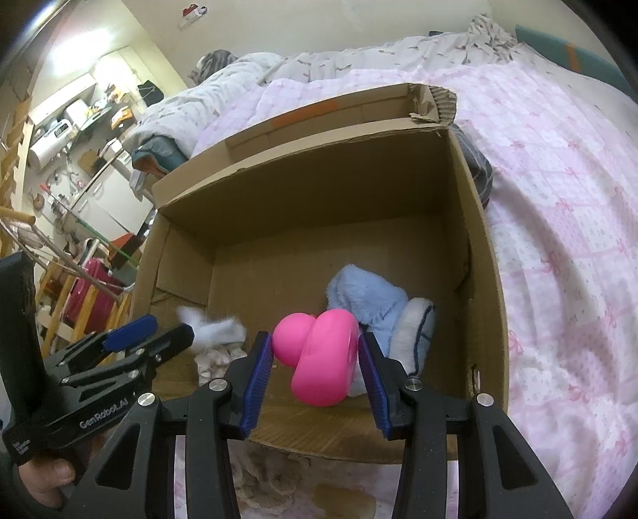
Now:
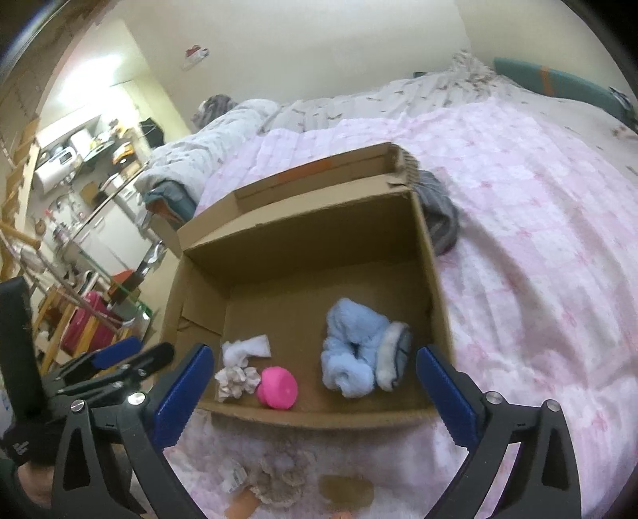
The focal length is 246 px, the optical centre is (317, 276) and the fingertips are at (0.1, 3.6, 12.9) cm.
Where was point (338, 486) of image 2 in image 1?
[335, 498]
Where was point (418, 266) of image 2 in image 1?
[447, 227]
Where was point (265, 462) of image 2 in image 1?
[251, 463]
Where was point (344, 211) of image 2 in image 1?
[355, 149]
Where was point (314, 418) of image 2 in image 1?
[307, 421]
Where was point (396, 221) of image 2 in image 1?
[422, 167]
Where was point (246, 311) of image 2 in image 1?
[233, 279]
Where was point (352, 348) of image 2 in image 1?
[359, 329]
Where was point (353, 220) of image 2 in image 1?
[367, 162]
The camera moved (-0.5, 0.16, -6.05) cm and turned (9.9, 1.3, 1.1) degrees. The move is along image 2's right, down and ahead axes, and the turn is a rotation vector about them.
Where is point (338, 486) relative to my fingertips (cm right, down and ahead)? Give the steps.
Same point in image 1: (335, 498)
Lens distortion: too large to triangulate
Estimated depth ~ 16.0 cm
Right of the camera ~ 1.9 cm
Down from the camera ~ 18.8 cm
From the fingertips = (right, down, depth) - fingertips = (1.9, 18.8, 16.0) - (0.1, 3.6, 12.9) = (1.8, 15.2, 3.1) cm
If I closed now, would that point be between the fingertips? no
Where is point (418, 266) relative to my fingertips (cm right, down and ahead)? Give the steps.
Same point in image 1: (447, 227)
Lens distortion: too large to triangulate
Estimated depth ~ 26.4 cm
Right of the camera ~ 11.6 cm
Down from the camera ~ -1.1 cm
From the fingertips = (right, down, depth) - fingertips = (11.6, -1.1, 26.4) - (0.1, 3.6, 12.9) = (11.5, -4.7, 13.5) cm
If I closed now, would that point be between the fingertips? no
